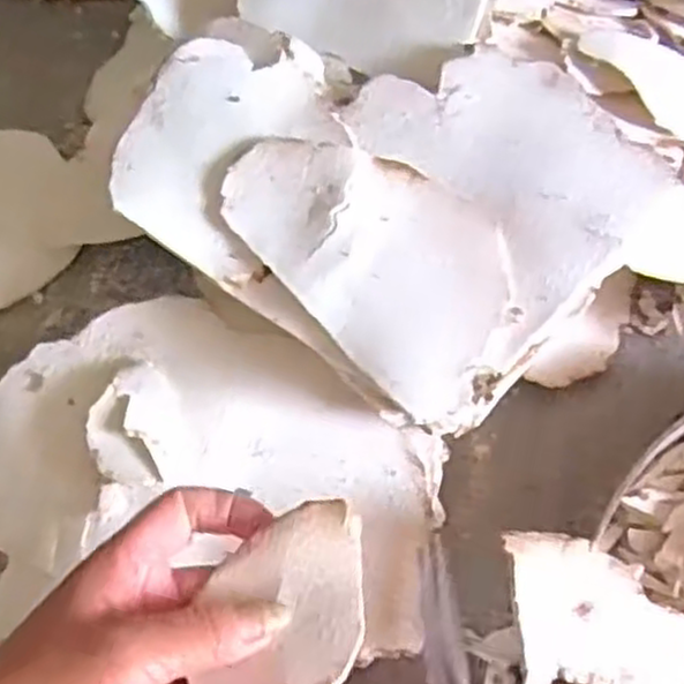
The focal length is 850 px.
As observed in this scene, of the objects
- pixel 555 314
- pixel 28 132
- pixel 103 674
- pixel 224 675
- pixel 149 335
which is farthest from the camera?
pixel 28 132

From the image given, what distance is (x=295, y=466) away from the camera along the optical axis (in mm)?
384

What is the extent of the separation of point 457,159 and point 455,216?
1.23 inches

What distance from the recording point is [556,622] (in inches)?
13.20

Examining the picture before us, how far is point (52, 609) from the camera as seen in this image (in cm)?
28.3

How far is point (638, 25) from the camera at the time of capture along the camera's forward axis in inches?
21.66

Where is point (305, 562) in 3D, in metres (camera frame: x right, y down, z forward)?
(-0.014, 0.082, 0.317)

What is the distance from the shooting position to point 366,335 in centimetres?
37.1

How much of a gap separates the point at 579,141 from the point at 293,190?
0.454ft

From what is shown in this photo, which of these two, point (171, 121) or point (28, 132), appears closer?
point (171, 121)

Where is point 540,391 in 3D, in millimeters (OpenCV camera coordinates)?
(102, 25, 441)

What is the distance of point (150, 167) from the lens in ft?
1.348

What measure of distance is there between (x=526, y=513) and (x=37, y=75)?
42.1 cm

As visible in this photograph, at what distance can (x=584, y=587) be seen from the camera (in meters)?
0.342

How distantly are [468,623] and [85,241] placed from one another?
29.8 centimetres

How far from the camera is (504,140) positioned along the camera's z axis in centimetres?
40.8

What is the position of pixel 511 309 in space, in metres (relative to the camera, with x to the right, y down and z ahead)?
(0.074, -0.014, 0.371)

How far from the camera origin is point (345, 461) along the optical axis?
1.265 feet

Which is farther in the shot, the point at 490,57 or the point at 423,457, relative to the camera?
the point at 490,57

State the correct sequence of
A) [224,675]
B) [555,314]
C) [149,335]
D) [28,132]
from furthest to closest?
[28,132]
[149,335]
[555,314]
[224,675]

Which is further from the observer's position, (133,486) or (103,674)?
(133,486)

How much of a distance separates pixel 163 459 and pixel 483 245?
174 mm

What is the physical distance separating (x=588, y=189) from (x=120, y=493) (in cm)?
25.3
